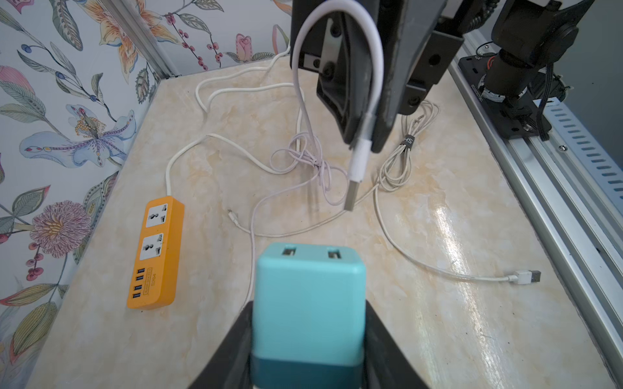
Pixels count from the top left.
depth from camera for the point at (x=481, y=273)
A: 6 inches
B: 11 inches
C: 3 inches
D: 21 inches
B
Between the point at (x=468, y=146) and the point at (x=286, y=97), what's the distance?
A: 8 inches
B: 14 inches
B
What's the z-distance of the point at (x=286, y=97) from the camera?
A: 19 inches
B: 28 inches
A
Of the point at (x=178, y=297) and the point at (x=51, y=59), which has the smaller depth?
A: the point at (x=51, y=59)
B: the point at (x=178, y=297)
B
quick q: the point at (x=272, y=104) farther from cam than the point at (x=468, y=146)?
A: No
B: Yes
B
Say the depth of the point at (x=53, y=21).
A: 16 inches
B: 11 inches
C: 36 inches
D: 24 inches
A
